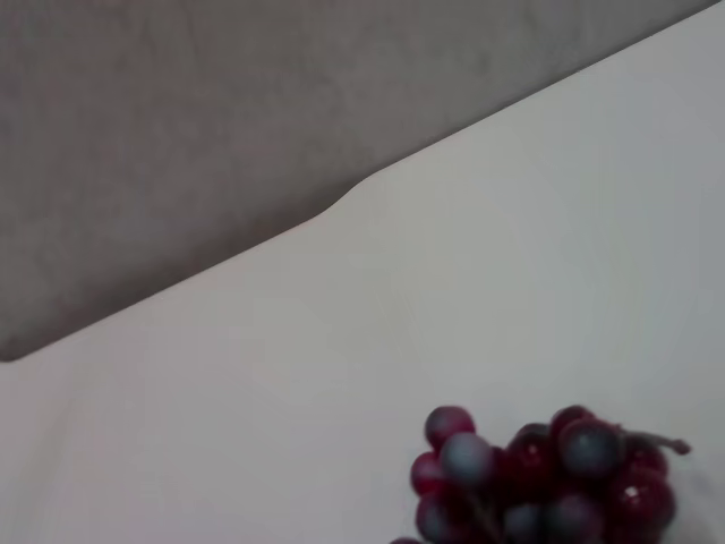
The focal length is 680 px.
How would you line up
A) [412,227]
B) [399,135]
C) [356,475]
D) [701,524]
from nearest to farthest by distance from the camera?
[701,524]
[356,475]
[412,227]
[399,135]

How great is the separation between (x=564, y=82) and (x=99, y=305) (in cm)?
45.0

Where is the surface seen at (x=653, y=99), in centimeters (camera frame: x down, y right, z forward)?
(-11.3, 18.4, 45.0)

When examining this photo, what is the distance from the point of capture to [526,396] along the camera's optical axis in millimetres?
321

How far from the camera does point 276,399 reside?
40.7 centimetres

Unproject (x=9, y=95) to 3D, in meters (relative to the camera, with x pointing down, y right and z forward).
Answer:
(-0.133, -0.269, 0.518)

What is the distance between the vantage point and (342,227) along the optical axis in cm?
52.4

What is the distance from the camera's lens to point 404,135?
0.55 metres

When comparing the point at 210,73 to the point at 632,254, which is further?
the point at 210,73

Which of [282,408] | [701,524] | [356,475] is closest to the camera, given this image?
[701,524]

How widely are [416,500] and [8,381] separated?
0.44 m

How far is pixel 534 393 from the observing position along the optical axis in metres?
0.32

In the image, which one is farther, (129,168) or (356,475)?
(129,168)

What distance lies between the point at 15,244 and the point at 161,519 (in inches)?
13.02

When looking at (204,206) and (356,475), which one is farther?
(204,206)

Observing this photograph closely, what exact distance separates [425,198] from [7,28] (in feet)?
1.05

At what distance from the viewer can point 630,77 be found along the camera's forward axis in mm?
478

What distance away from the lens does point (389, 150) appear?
56.2 centimetres

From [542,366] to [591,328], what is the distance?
0.103ft

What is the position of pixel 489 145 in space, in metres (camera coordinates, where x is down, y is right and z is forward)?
(-0.094, 0.088, 0.504)

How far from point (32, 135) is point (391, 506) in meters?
0.41

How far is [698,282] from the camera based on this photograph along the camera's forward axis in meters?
0.33

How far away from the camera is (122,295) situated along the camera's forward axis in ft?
2.09
